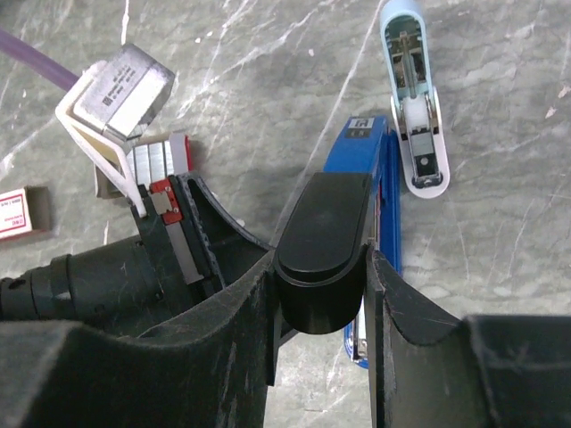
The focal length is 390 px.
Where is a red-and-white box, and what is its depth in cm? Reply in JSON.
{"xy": [6, 216], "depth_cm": 31.1}
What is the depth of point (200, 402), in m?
0.06
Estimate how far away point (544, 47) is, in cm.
23.5
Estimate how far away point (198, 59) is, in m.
0.29
